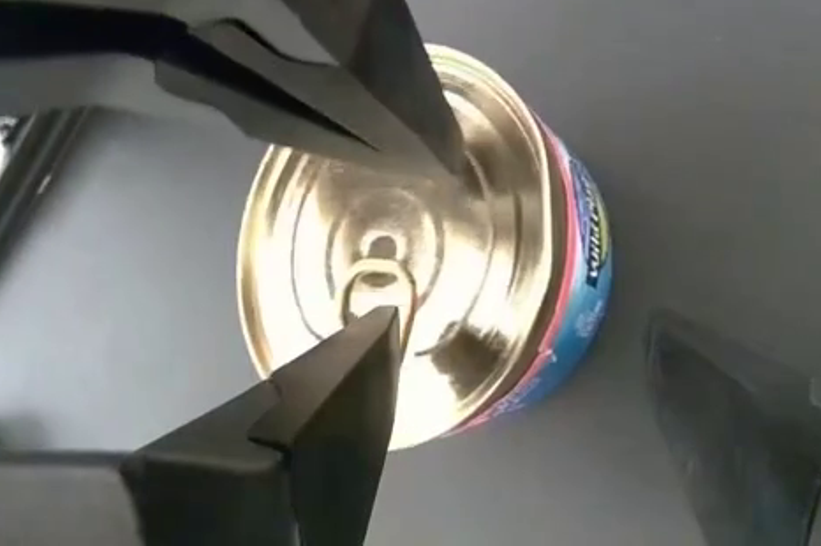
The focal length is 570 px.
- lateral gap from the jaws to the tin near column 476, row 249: 1.0 cm left
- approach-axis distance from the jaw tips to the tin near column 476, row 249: 0.7 cm
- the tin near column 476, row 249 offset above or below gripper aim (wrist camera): 1.5 cm up
